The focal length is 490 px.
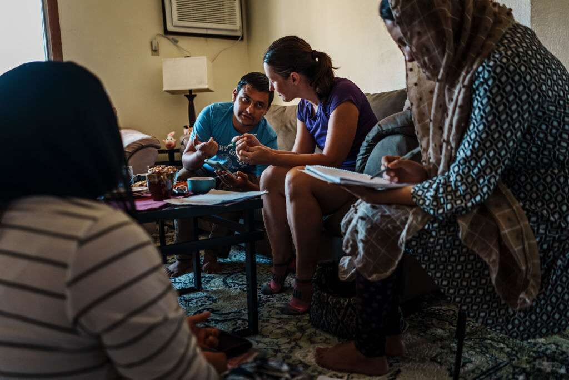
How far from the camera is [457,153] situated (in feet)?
3.92

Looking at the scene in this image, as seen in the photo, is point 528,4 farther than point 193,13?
No

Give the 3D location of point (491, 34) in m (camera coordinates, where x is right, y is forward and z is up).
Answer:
(0.50, 1.18, 0.37)

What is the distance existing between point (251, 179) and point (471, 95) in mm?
1375

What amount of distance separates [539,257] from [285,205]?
1040 mm

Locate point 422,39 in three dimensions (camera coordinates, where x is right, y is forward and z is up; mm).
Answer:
(341, 1221, 370)

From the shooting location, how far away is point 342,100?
6.44ft

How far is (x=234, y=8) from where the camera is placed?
437 centimetres

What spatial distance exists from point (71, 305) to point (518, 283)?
99cm

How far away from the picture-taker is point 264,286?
2098mm

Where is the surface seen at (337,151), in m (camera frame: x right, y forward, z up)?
(0.21, 1.95, 0.15)

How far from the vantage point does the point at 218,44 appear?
14.6ft

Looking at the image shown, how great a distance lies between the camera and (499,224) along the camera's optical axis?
1145 mm

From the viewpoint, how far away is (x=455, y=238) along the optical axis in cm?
119

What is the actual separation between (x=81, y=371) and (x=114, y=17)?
13.0 feet

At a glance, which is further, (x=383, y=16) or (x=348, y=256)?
(x=348, y=256)

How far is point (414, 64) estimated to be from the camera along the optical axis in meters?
1.41

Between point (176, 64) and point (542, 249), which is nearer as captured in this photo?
point (542, 249)

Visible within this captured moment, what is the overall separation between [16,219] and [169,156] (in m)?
3.52

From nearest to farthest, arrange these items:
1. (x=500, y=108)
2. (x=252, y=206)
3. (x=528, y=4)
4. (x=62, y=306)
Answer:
1. (x=62, y=306)
2. (x=500, y=108)
3. (x=252, y=206)
4. (x=528, y=4)

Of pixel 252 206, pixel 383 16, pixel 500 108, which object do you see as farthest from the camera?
pixel 252 206

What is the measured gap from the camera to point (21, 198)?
0.59 m

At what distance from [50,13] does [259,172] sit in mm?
2435
